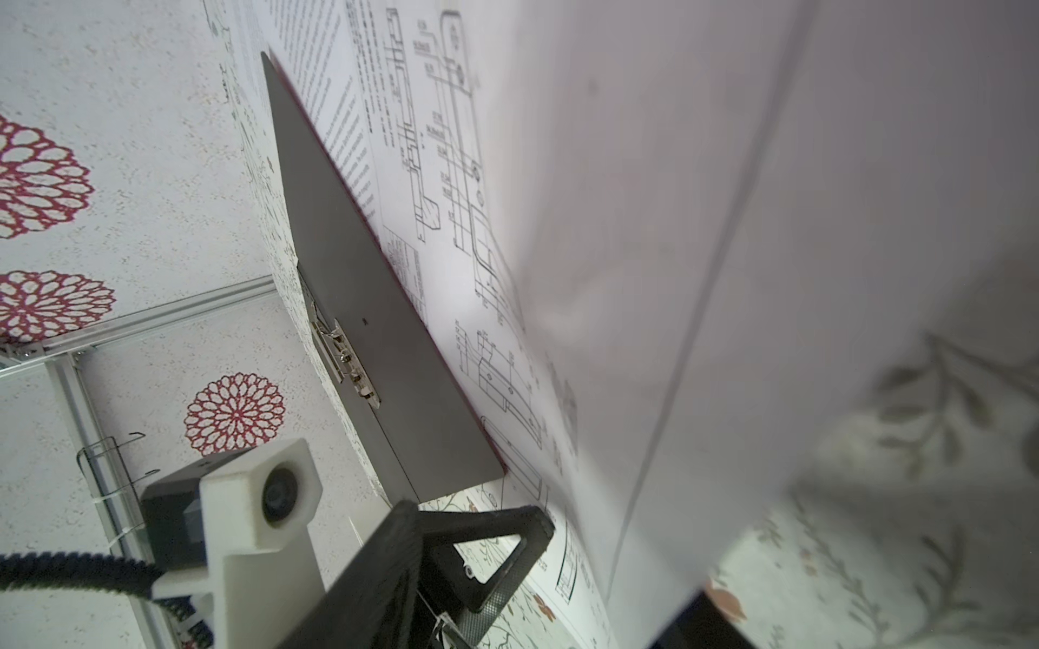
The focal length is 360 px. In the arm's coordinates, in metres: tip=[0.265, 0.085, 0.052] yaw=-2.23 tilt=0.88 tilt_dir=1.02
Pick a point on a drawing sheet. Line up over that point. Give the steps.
Drawing sheet: pixel (647, 249)
Where the gripper would land: (612, 434)
Gap right in the image ≈ 0.000 m
Gap up in the image ≈ 0.060 m
Image right, in the arm's axes = (cos(yaw), sin(yaw)) = (cos(-2.23), sin(-2.23)) = (-0.612, -0.790)
Image up, in the arm's axes = (-sin(yaw), cos(yaw)) = (0.790, -0.612)
Move = gap right · image right + gap up · image up = 0.000 · (-0.612, -0.790) + 0.060 · (0.790, -0.612) = (0.047, -0.037) m
Target = tip + move = (0.265, 0.085) + (0.047, -0.037) = (0.312, 0.048) m
Length of the move = √(0.047² + (-0.037)²) = 0.060 m
Lined up before the move (within 0.02 m)? 0.060 ≥ 0.02, so no
